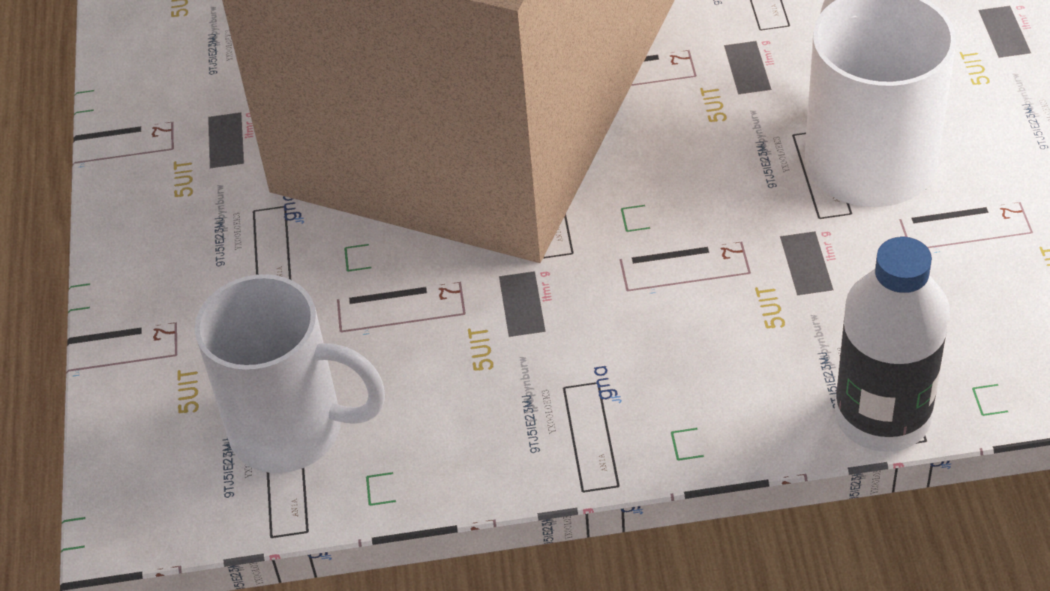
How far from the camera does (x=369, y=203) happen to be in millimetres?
1269

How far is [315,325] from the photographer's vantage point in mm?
1094

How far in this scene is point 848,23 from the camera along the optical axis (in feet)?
4.08

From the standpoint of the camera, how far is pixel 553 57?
1.16 metres

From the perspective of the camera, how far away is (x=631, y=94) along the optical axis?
1342 mm

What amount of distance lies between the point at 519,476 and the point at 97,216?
14.46 inches

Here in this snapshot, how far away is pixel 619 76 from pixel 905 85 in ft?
0.72

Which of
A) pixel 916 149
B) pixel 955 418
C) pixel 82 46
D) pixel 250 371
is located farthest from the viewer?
pixel 82 46

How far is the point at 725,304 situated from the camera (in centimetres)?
121.5

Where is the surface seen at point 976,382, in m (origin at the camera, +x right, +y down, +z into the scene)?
(0.276, 0.053, 1.163)

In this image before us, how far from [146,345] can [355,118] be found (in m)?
0.20

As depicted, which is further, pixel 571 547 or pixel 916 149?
pixel 571 547

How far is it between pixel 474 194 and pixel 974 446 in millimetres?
348

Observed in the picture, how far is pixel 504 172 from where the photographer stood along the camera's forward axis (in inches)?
46.87

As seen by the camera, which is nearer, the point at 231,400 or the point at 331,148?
the point at 231,400

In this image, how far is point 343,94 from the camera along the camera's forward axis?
1.19 m

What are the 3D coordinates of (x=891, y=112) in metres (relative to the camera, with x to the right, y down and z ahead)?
(0.229, -0.114, 1.192)
